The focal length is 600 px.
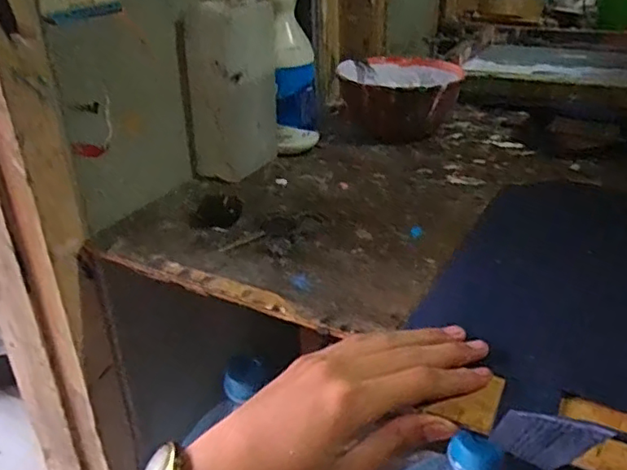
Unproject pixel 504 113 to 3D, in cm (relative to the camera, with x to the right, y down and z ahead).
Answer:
(28.3, -18.1, 88.5)

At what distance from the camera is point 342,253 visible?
55.1 cm

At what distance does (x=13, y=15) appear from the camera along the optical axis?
47.1 centimetres

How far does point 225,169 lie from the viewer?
684 mm

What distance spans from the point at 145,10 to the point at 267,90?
16.1 centimetres

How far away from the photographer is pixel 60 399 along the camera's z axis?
0.657 metres

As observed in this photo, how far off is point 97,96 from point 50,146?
0.220ft

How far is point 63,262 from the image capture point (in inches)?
22.80

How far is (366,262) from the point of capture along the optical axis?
53.6 cm

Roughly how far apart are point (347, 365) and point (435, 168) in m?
0.436

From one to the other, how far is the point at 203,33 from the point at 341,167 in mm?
226

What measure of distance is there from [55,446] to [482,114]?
72.2 centimetres

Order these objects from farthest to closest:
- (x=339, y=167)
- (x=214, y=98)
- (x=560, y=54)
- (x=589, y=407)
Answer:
1. (x=560, y=54)
2. (x=339, y=167)
3. (x=214, y=98)
4. (x=589, y=407)

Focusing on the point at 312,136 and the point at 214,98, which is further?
the point at 312,136

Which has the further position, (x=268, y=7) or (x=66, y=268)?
(x=268, y=7)

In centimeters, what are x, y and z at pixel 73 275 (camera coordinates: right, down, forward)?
(-23.5, 3.9, 59.0)

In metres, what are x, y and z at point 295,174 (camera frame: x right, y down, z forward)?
(-0.022, -0.073, 0.724)

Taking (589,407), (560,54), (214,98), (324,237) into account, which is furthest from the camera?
(560,54)

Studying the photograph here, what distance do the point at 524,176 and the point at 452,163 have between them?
8.7cm

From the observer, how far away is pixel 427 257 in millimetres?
540

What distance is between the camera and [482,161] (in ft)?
2.442

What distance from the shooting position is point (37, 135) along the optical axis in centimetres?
51.3

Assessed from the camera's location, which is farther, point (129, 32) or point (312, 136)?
point (312, 136)
